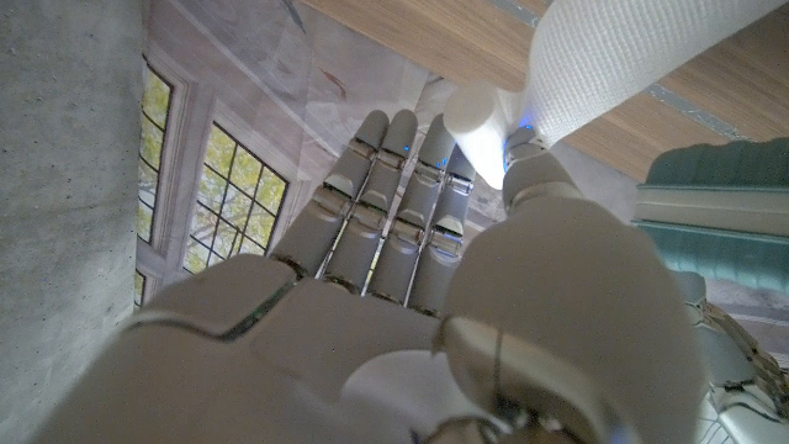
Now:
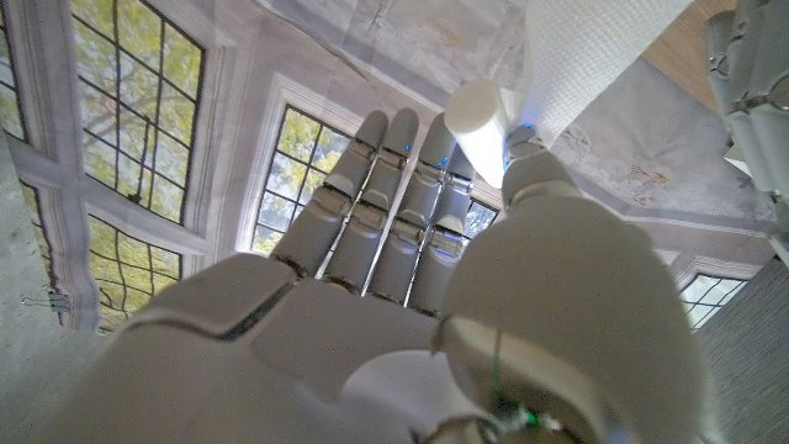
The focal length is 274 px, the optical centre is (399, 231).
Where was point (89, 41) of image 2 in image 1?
[210, 178]
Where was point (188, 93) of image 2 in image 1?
[271, 210]
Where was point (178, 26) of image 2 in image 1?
[272, 168]
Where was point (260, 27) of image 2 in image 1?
[329, 167]
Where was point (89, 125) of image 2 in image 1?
[195, 232]
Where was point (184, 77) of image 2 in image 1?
[270, 200]
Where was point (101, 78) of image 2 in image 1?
[212, 201]
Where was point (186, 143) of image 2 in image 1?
[263, 245]
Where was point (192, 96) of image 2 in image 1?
[274, 213]
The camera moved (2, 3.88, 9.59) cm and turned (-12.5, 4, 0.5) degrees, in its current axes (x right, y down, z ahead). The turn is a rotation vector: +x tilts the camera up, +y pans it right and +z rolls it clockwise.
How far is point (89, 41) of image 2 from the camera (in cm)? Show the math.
In image 1: (210, 178)
Lens distortion: small, but non-square pixels can throw off triangulation
Depth by eye ≈ 37.0 cm
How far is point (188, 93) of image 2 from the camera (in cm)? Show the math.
In image 1: (271, 210)
Lens distortion: small, but non-square pixels can throw off triangulation
Depth by eye ≈ 40.0 cm
